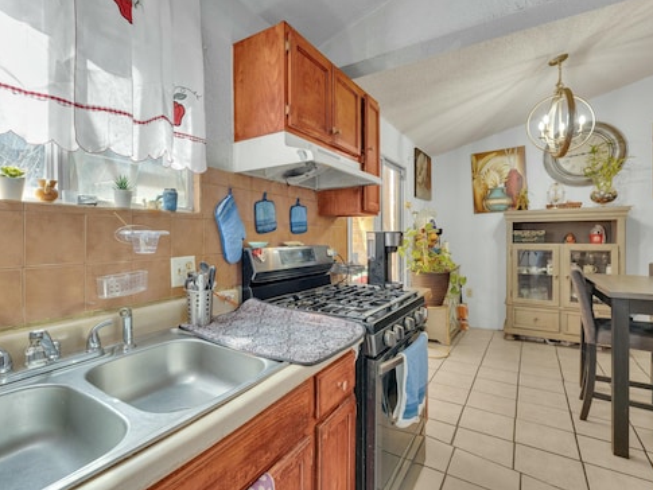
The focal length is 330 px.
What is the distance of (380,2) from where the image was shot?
1945 millimetres

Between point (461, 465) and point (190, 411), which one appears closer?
point (190, 411)

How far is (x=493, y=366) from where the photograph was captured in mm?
3315

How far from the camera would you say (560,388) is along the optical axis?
2.90 metres

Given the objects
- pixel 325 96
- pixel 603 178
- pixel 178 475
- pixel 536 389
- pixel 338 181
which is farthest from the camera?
pixel 603 178

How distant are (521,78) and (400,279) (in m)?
2.31

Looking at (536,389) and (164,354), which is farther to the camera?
(536,389)

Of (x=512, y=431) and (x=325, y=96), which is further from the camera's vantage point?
(x=512, y=431)

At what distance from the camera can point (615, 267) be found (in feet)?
12.5

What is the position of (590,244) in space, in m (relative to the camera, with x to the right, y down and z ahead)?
(2.86, -0.01, 3.91)

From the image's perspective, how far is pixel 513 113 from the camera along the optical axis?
398 cm

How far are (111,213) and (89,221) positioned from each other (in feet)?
0.25

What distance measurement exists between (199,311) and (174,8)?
116 cm

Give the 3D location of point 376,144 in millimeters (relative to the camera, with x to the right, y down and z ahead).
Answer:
(331, -701, 2334)

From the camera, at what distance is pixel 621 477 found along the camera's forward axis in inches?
74.5

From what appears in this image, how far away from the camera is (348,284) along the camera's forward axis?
220 cm

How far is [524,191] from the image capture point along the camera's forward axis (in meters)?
4.35

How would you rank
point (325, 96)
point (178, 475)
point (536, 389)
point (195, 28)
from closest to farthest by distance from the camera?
point (178, 475), point (195, 28), point (325, 96), point (536, 389)

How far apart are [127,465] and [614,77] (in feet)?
16.4

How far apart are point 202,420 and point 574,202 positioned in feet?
15.3

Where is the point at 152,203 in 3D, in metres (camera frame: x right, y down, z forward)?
(-0.68, -0.16, 1.23)

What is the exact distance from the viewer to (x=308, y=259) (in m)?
1.93

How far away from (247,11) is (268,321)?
161cm
